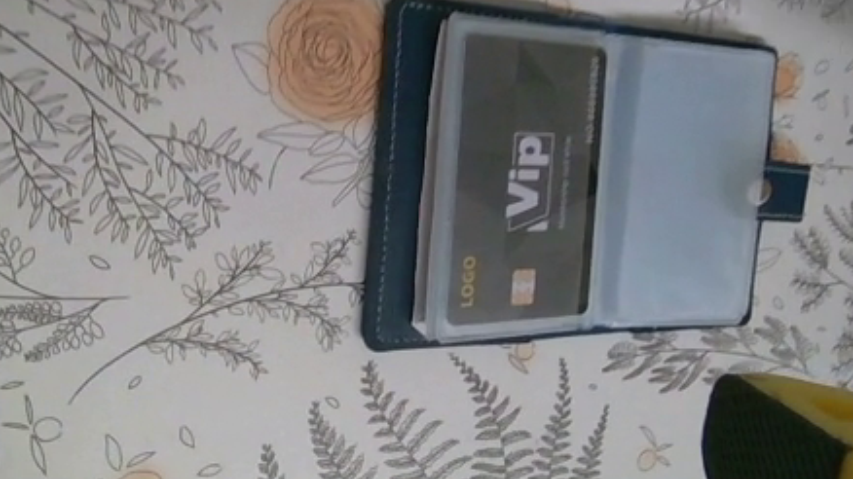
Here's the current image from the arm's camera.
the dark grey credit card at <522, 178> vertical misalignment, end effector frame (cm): down by 4.0
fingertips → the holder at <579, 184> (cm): 16.4
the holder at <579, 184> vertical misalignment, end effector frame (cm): down by 4.6
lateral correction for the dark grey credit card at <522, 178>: right
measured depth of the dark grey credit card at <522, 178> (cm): 22.9
